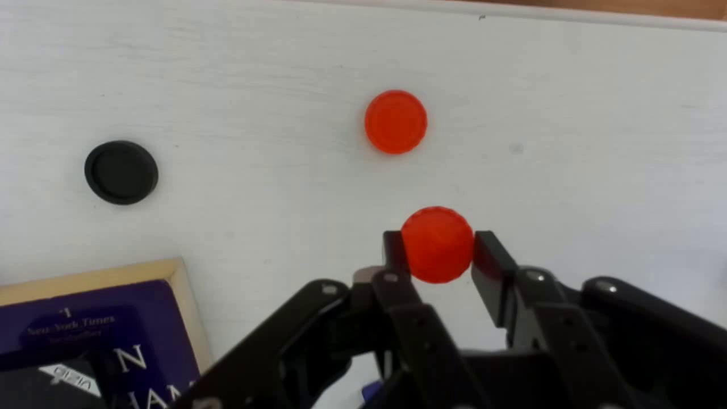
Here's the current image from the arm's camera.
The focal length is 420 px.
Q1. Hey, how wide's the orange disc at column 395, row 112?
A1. 3.1 centimeters.

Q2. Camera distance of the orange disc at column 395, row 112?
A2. 20.7 centimeters.

